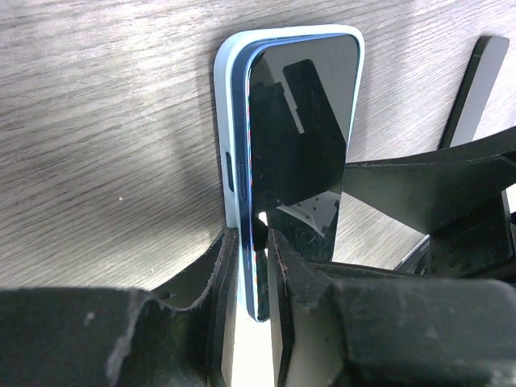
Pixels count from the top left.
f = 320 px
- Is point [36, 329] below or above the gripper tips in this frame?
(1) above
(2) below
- (2)
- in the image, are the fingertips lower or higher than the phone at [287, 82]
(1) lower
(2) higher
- (1)
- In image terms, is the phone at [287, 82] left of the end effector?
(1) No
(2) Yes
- (1)
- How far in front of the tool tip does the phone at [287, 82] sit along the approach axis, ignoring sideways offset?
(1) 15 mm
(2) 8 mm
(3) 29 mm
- (3)
